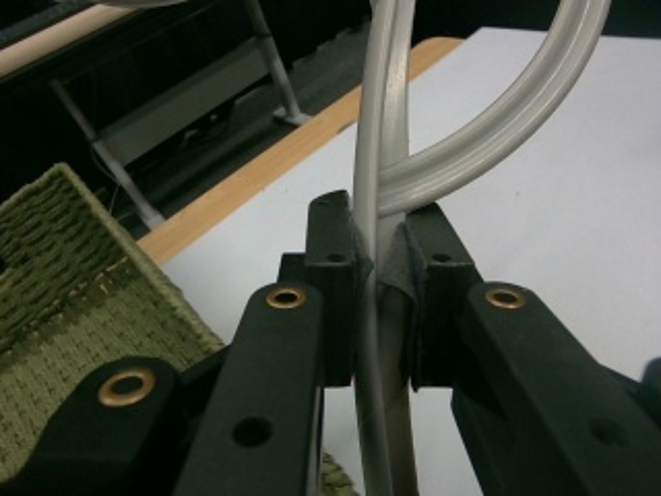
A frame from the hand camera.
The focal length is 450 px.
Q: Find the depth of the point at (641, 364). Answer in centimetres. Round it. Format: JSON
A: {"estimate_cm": 25}
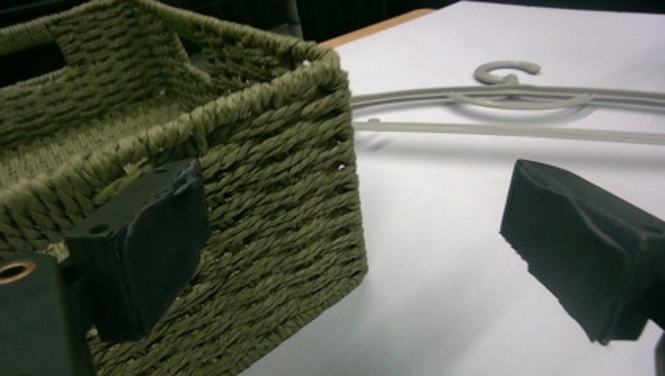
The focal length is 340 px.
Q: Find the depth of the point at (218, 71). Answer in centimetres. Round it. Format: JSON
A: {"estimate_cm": 22}
